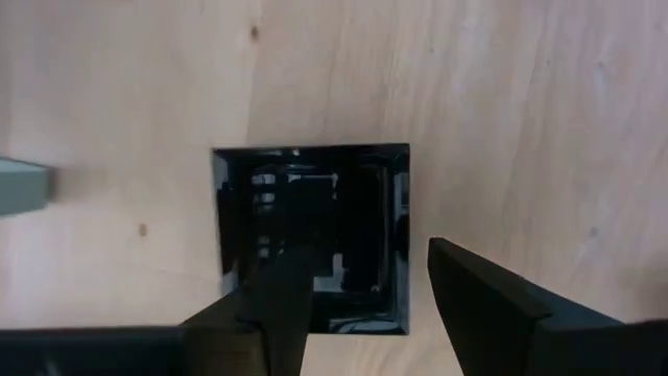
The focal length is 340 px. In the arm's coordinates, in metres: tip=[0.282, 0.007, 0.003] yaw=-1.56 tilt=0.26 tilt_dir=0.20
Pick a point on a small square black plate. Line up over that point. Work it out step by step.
Small square black plate: pixel (311, 235)
Spot straight below the gripper: (367, 247)
Offset right in the image ≈ -0.019 m
Offset up in the image ≈ 0.003 m
Image right, in the arm's axes = (cos(yaw), sin(yaw)) = (cos(-1.56), sin(-1.56)) = (0.011, -1.000)
Image up, in the arm's axes = (-sin(yaw), cos(yaw)) = (1.000, 0.011)
Move = offset right · image right + offset up · image up = -0.019 · (0.011, -1.000) + 0.003 · (1.000, 0.011) = (0.003, 0.019) m
New position = tip + move = (0.282, 0.007) + (0.003, 0.019) = (0.285, 0.026) m
Length of the move = √(0.003² + 0.019²) = 0.019 m
Lined up already (within 0.02 m)? 0.019 < 0.02, so yes
